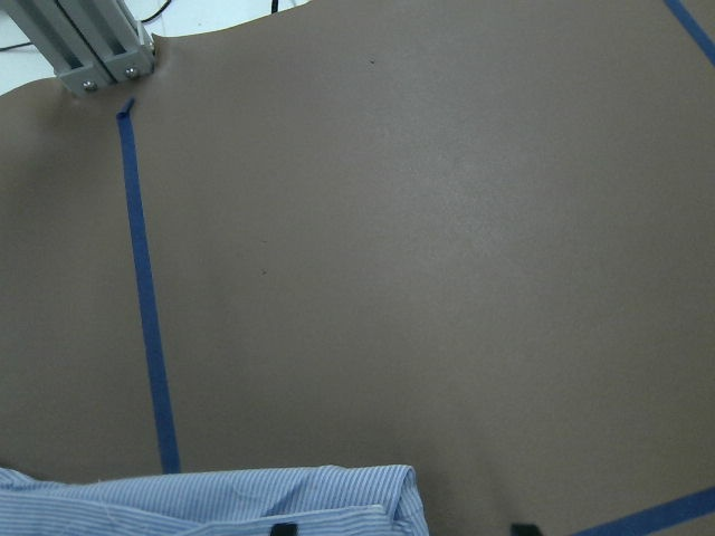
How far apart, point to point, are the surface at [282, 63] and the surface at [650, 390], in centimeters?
32.2 cm
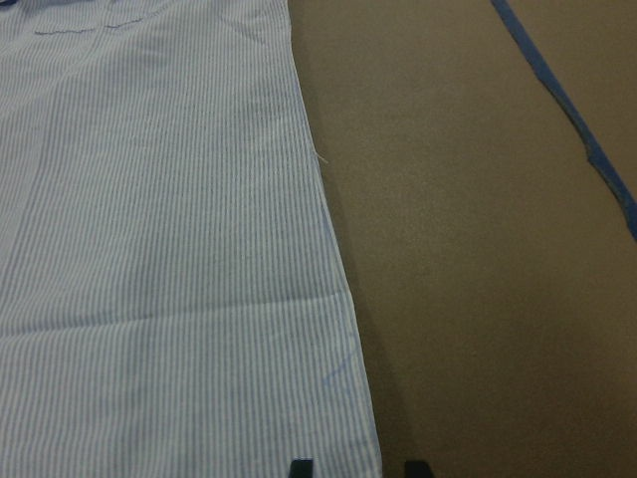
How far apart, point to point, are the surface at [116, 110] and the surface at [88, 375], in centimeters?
16.5 cm
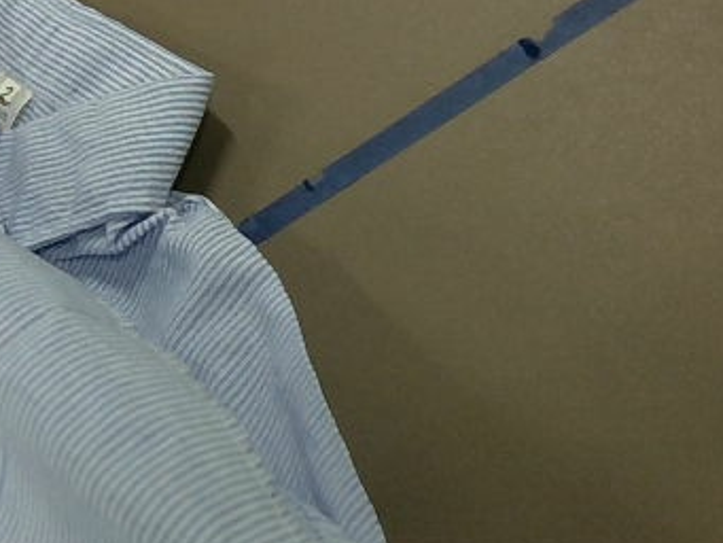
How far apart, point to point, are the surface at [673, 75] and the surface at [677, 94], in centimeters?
0.6 cm
